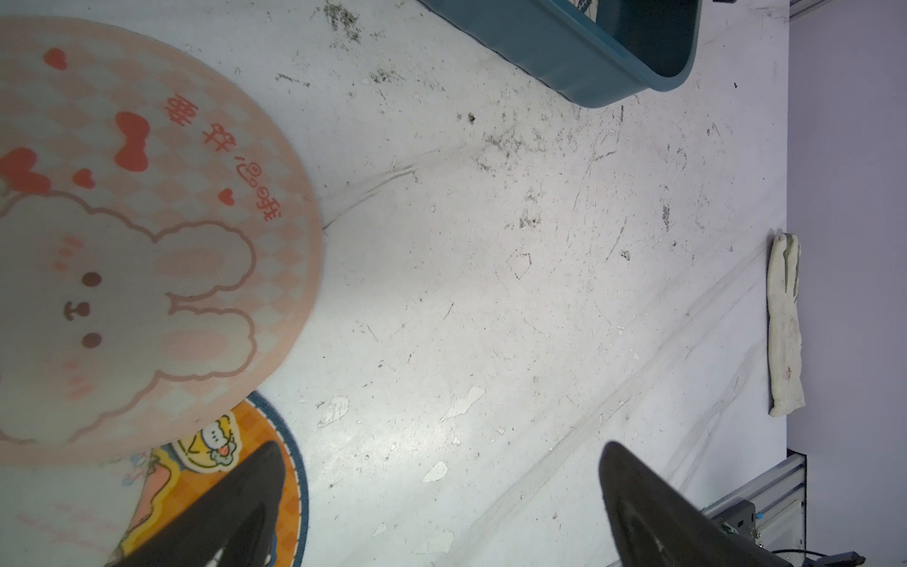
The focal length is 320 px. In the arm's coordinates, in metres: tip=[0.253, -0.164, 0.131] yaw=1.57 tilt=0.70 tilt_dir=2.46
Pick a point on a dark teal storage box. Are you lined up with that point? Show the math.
Dark teal storage box: at (621, 54)
Going straight down, the gripper lands at: (362, 378)
Offset right in the picture ≈ 0.143 m
Offset up in the picture ≈ 0.187 m
Picture right, in the arm's axes = (cos(yaw), sin(yaw)) = (cos(1.57), sin(1.57)) = (0.001, 1.000)
Picture up, in the arm's axes = (-sin(yaw), cos(yaw)) = (-1.000, 0.001)
Move = offset right × picture right + offset up × picture up = 0.143 × (0.001, 1.000) + 0.187 × (-1.000, 0.001) = (-0.187, 0.143) m
Goal = tip + move = (0.253, -0.164) + (-0.187, 0.143) = (0.066, -0.021) m
Distance to move = √((-0.187)² + 0.143²) = 0.235 m
Lined up (within 0.02 m)? 0.235 ≥ 0.02, so no
